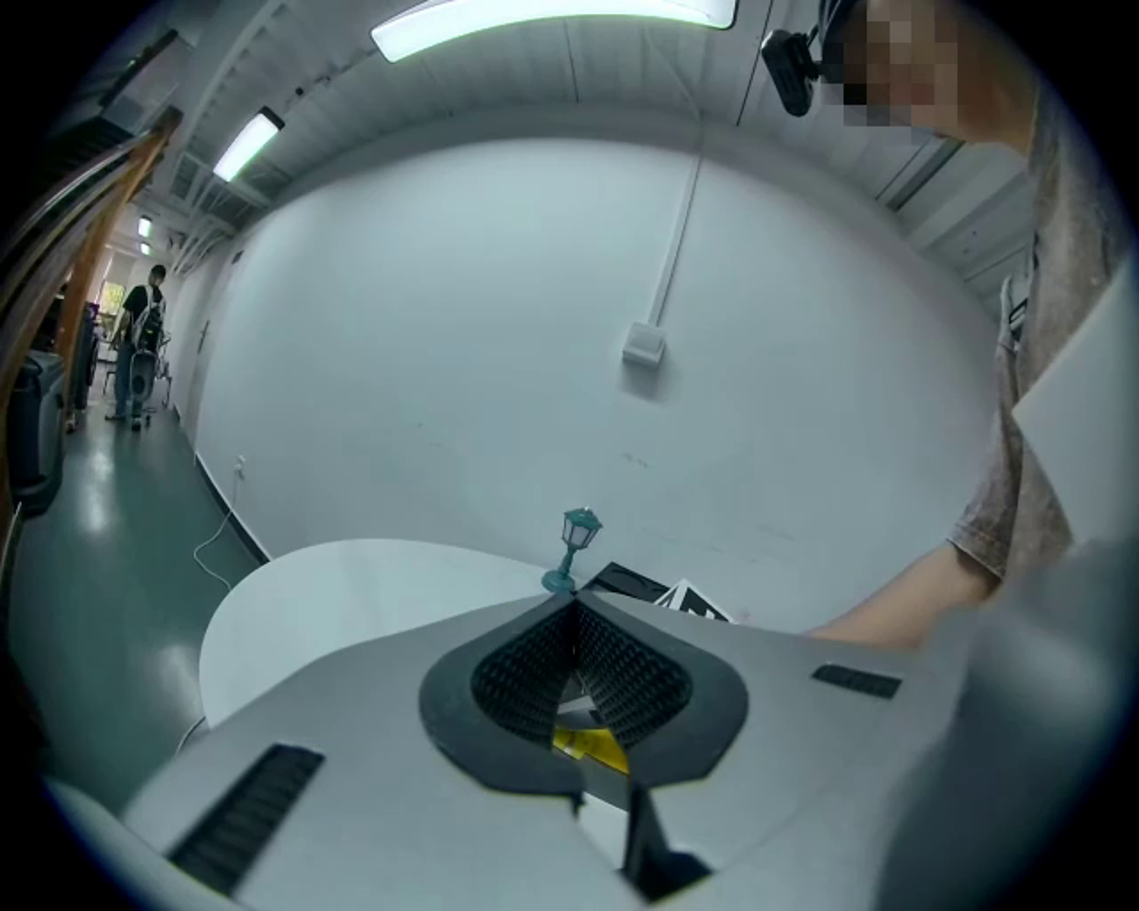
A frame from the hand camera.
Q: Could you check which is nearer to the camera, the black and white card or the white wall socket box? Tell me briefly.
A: The black and white card, by the look of it.
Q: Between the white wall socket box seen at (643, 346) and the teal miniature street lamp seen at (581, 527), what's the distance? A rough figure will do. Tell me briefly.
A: Looks like 428 millimeters.
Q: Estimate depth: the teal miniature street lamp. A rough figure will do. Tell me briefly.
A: Roughly 519 millimeters.
